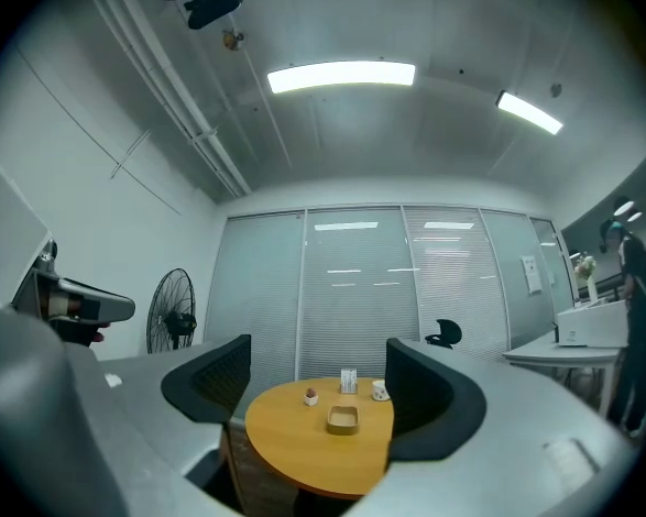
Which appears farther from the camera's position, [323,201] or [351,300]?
[323,201]

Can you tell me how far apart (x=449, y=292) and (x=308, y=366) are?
142.8 cm

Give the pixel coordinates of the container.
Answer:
(342, 420)

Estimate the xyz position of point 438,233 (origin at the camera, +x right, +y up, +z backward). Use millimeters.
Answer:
(1197, 260, -1523)

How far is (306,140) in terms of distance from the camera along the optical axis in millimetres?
2070

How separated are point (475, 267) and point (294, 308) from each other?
6.068ft

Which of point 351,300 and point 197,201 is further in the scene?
point 197,201

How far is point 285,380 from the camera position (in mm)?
1233

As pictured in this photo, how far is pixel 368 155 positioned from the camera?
1.988 m

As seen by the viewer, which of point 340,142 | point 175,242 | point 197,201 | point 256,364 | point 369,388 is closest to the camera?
point 369,388

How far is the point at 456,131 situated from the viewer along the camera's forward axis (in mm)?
1627

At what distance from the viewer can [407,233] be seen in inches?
61.31

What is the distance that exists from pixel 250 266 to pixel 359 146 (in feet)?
6.976

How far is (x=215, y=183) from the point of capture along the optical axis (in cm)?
209.1

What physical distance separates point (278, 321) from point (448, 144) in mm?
3216

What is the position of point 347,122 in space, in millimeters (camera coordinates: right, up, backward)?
(315, 1759, -1803)

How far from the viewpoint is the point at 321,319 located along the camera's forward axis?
139.0 centimetres

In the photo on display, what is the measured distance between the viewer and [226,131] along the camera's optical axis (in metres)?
1.793
